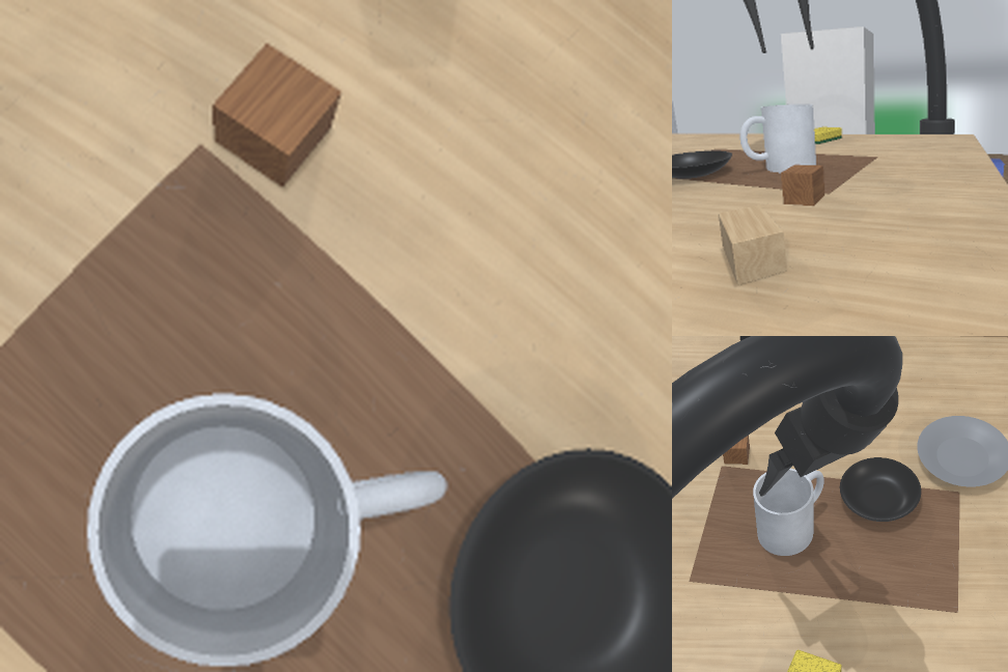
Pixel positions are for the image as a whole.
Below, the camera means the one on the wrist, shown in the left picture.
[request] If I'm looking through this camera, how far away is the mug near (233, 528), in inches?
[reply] 12.4
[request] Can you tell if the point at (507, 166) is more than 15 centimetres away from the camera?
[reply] yes
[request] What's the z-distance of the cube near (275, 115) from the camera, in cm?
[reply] 31.4
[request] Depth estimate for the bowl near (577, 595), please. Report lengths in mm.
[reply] 329
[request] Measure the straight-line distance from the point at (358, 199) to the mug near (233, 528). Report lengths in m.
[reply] 0.144
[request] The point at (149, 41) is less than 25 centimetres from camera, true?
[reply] no
